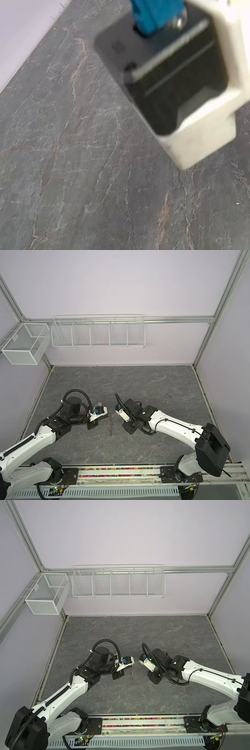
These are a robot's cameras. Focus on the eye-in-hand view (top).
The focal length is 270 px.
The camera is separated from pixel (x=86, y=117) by 17.8 inches.
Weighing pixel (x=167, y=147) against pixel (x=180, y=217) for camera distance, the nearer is pixel (x=167, y=147).
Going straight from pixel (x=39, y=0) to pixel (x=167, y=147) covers 28.2 inches.
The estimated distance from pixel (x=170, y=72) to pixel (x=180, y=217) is 9.0 inches.
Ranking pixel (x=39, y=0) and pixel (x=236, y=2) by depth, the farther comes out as pixel (x=39, y=0).
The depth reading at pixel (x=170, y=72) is 3.1 inches.
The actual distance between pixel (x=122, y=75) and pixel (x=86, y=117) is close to 14.8 inches.
